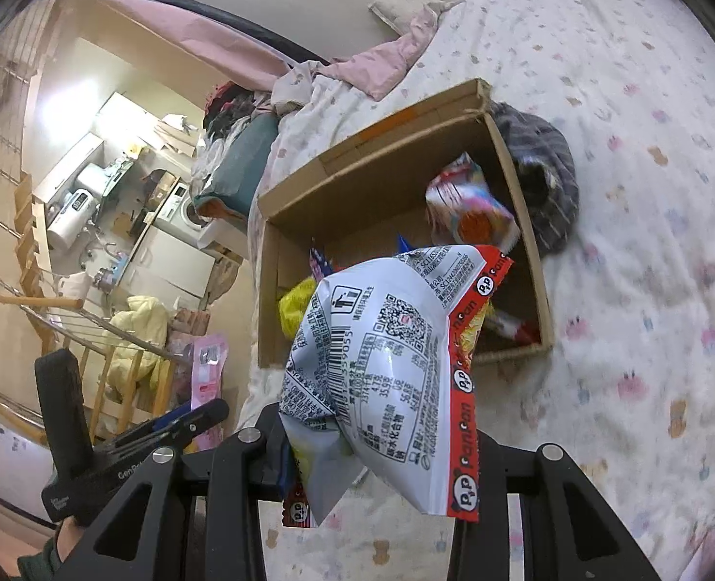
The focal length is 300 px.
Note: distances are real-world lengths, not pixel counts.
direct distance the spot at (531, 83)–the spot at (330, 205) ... 378mm
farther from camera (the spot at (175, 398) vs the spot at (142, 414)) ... The spot at (175, 398)
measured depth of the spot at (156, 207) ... 2351mm
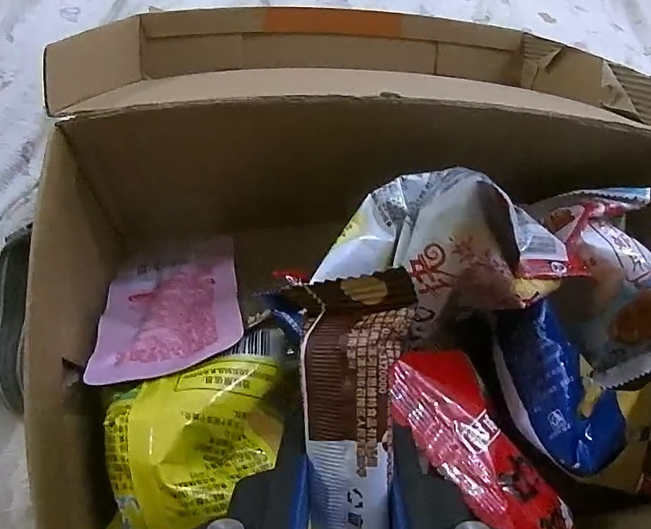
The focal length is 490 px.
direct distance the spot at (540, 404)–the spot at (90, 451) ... 169mm
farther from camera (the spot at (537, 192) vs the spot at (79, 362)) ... The spot at (537, 192)
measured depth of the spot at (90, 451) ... 156mm
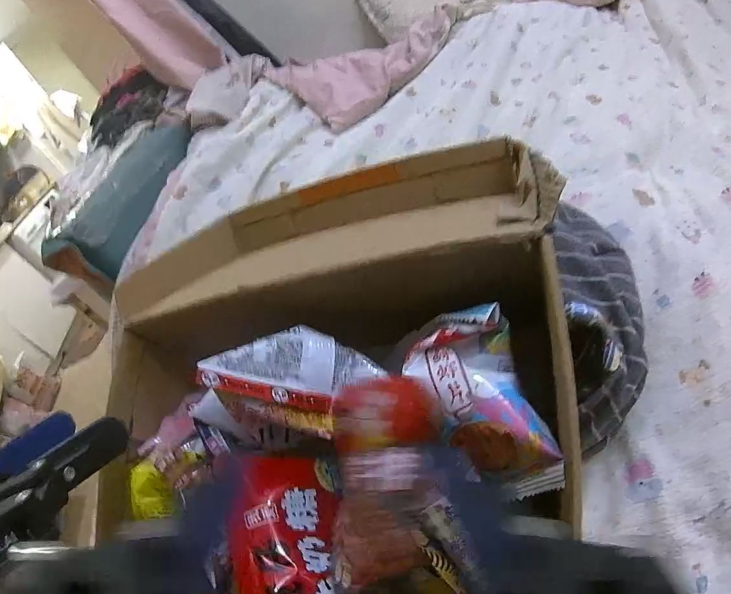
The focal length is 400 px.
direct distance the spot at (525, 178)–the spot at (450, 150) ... 127mm
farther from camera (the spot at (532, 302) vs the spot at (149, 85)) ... The spot at (149, 85)
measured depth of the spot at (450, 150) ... 317mm
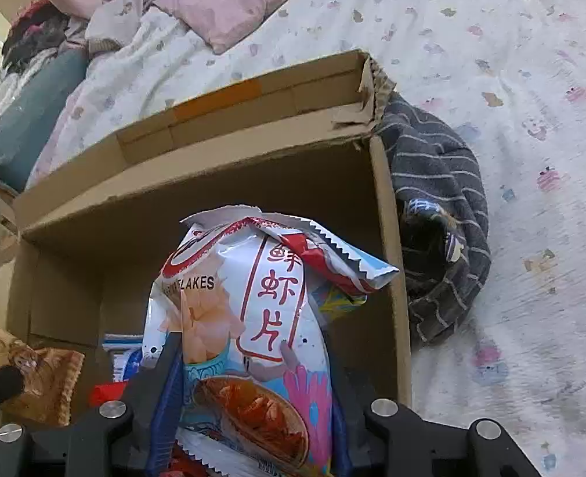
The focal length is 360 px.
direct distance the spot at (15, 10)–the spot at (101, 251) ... 1550mm
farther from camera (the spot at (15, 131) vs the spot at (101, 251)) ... The spot at (15, 131)
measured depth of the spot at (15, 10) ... 940mm
